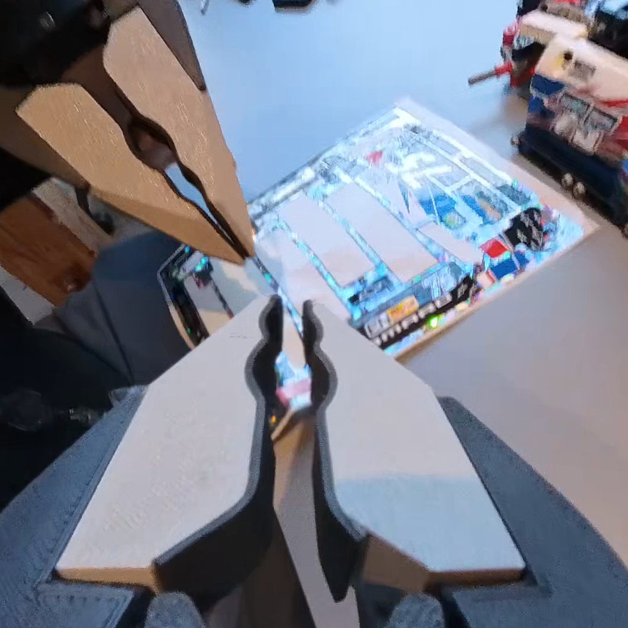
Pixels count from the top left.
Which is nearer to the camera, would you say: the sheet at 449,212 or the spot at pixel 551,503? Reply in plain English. In this photo, of the sheet at 449,212 and the spot at pixel 551,503, the one closer to the camera is the spot at pixel 551,503.
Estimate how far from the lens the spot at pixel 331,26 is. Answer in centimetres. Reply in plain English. The range from the camera to the spot at pixel 331,26 is 41.0cm.
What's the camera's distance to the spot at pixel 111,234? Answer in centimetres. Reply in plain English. In camera coordinates, the spot at pixel 111,234 has a depth of 152.0cm.
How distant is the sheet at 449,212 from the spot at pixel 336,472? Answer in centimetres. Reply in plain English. The spot at pixel 336,472 and the sheet at 449,212 are 21.4cm apart.
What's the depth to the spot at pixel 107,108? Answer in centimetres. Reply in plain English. In this image, the depth of the spot at pixel 107,108 is roughly 18.3cm.
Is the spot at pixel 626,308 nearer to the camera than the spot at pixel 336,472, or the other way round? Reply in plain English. Of the spot at pixel 336,472 and the spot at pixel 626,308, the one in front from the camera's view is the spot at pixel 336,472.
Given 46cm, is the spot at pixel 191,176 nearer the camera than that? Yes.
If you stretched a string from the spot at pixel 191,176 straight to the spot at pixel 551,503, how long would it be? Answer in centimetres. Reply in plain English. The actual distance between the spot at pixel 191,176 and the spot at pixel 551,503 is close to 16.2cm.
